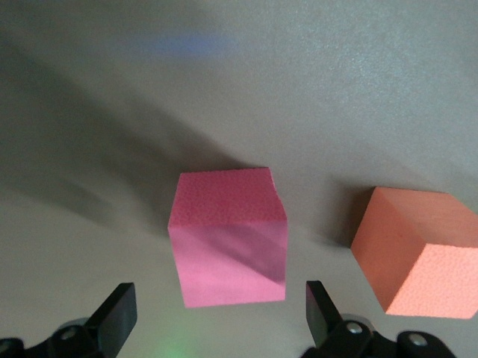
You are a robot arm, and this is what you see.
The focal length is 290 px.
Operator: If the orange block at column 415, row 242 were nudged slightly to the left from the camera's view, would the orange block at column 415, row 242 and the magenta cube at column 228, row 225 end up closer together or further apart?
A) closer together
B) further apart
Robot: A) closer together
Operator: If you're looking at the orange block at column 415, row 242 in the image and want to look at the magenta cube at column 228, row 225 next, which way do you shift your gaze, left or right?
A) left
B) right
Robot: A) left
